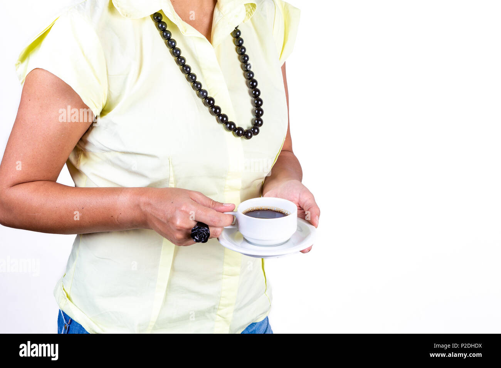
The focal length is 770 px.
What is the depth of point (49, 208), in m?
1.15
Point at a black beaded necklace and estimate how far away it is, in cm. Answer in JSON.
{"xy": [205, 93], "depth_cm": 121.6}
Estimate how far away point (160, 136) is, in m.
1.16
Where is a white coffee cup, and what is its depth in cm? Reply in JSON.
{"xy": [266, 224], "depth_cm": 116.0}
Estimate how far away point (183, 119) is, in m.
1.18
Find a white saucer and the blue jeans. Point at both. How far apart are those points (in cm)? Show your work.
White saucer: pixel (269, 250), depth ≈ 117.0 cm
Blue jeans: pixel (78, 329), depth ≈ 125.3 cm
Gap in the image plane ≈ 33.8 cm
Depth gap = 125.3 − 117.0 = 8.3 cm
Total distance = √(gap in the image plane² + depth gap²) = √(33.8² + 8.3²) = 34.8 cm
